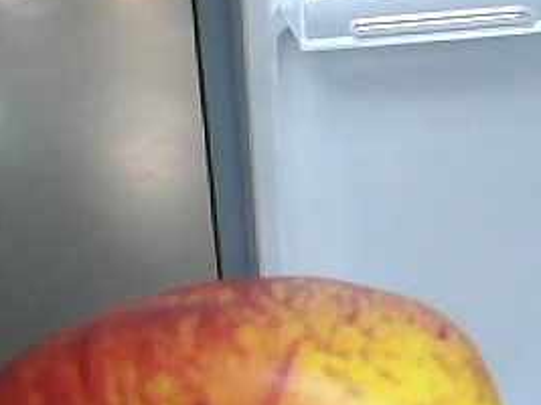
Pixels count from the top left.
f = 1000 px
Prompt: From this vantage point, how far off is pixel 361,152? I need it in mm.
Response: ~572 mm

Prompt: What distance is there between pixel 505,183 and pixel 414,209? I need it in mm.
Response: ~55 mm

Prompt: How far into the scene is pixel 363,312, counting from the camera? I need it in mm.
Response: ~94 mm

